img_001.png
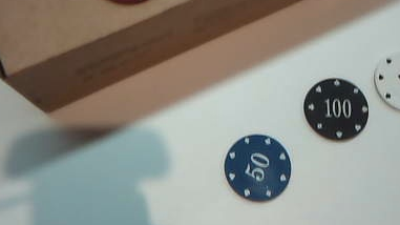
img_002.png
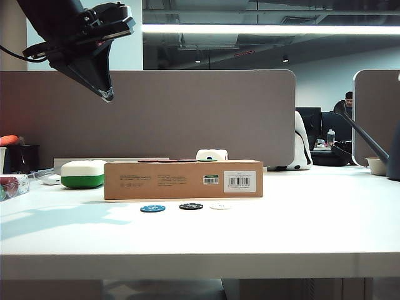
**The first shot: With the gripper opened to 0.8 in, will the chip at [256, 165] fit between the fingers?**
no

